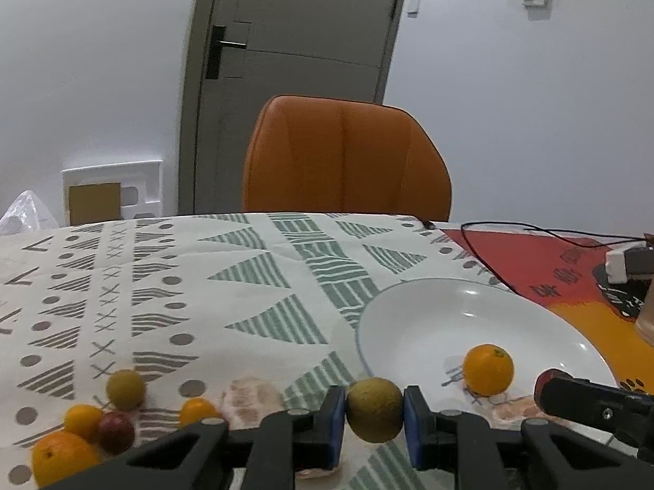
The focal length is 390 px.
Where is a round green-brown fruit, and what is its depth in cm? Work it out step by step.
Location: (374, 409)
Opposite edges: (374, 377), (374, 443)
Size in the image = 443 − 377 = 66 px
True size ≈ 2.4 cm
Depth = focal length × true size ÷ size in the image = 390 × 2.4 ÷ 66 = 14.2 cm
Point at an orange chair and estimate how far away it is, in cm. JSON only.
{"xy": [346, 158], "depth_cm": 80.5}
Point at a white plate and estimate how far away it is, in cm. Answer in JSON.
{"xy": [423, 314], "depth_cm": 32.9}
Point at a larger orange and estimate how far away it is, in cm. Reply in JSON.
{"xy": [61, 458], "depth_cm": 13.3}
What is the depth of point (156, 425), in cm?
20.4
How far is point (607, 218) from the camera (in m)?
0.797
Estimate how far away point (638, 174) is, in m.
0.699
